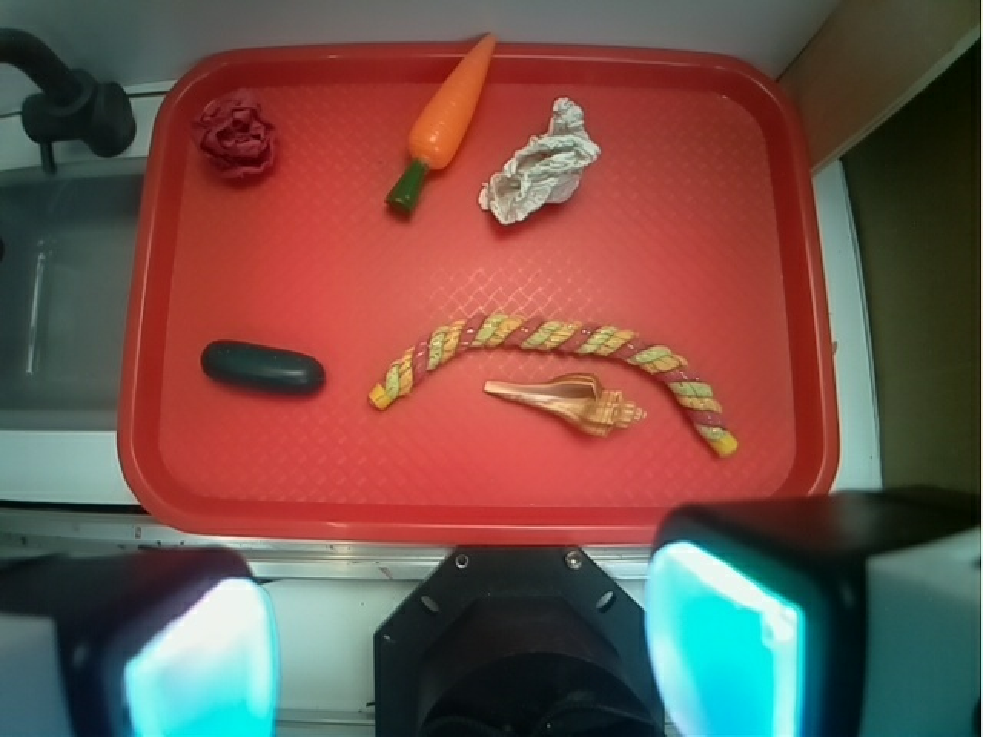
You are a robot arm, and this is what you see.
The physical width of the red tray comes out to 23.8cm.
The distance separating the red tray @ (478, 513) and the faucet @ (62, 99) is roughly 30.8cm.
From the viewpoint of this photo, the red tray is 25.7cm away.
